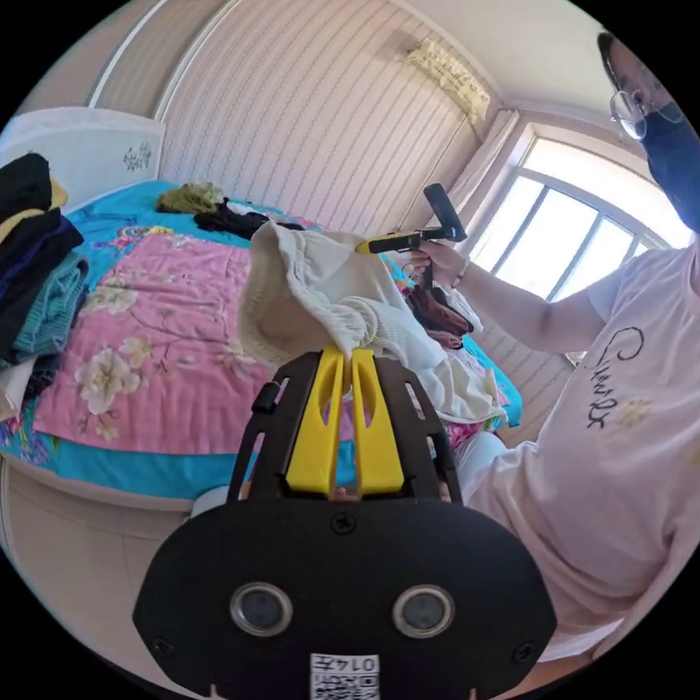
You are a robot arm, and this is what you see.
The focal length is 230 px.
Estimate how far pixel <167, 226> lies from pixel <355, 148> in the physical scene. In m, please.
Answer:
1.64 metres
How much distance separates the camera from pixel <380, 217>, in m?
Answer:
2.02 metres
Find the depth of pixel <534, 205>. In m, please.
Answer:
1.33 metres
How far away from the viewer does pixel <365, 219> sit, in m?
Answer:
2.00 metres
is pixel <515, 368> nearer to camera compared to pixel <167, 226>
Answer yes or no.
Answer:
no
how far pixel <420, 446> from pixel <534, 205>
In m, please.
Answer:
2.38 metres
